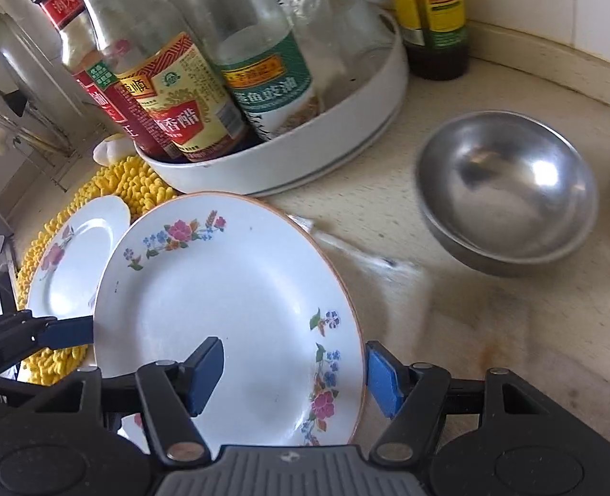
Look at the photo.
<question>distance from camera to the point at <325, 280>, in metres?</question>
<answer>Looking through the camera, the point at <325, 280> is about 0.137m away.</answer>
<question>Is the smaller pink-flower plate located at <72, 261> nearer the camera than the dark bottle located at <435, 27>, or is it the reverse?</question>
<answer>Out of the smaller pink-flower plate located at <72, 261> and the dark bottle located at <435, 27>, closest to the camera is the dark bottle.</answer>
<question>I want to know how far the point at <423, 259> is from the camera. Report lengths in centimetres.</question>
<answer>The point at <423, 259> has a depth from the camera of 22.5cm.</answer>
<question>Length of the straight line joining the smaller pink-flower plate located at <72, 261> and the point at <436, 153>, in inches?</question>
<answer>As the crow flies, the smaller pink-flower plate located at <72, 261> to the point at <436, 153> is 14.3in.</answer>
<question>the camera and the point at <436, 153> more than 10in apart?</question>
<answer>no</answer>
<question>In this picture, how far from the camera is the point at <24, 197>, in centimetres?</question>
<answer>The z-distance from the camera to the point at <24, 197> is 54.8cm.</answer>
